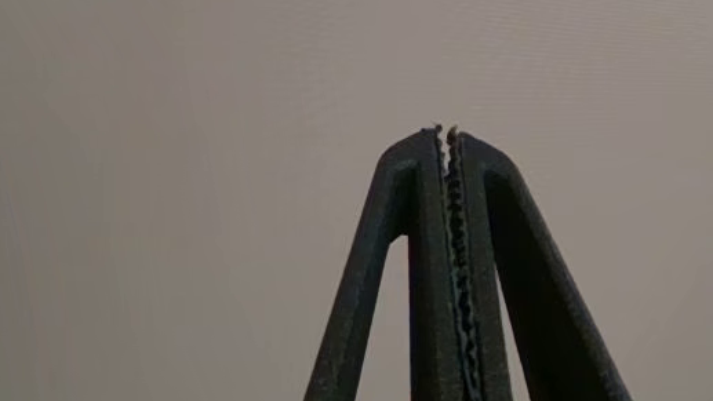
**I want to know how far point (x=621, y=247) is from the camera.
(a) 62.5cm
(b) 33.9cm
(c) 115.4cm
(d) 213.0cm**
a

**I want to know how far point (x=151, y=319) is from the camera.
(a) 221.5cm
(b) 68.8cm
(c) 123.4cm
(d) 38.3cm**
b

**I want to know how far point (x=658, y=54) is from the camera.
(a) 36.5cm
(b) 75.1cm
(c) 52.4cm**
c

